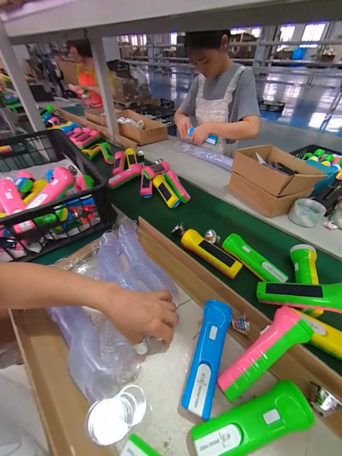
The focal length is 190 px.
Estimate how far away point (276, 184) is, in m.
0.583
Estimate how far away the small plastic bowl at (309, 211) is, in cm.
58.5
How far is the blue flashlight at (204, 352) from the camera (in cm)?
31.2
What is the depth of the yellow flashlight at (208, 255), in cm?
46.6
